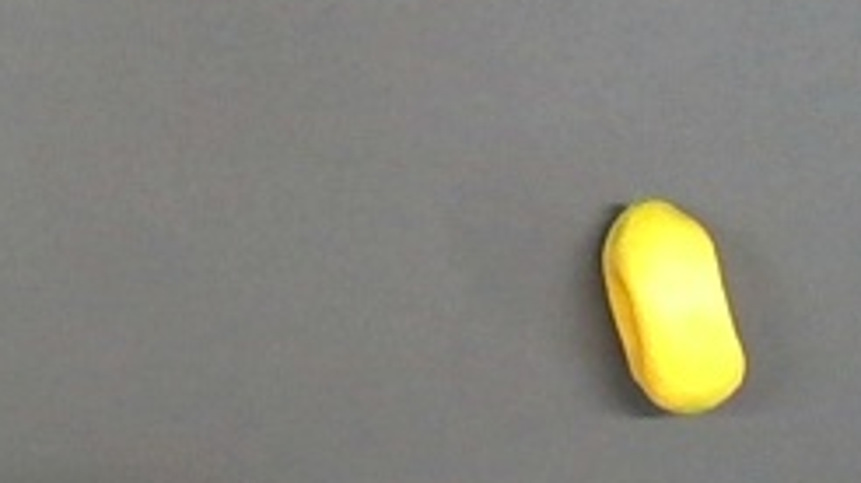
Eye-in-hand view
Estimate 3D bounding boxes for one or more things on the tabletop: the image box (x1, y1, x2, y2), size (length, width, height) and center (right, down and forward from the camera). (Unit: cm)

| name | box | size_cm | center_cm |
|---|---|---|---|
| yellow object | [602, 200, 746, 413] | [7.9, 4.2, 5.7] | [9.1, 2.4, 53.8] |

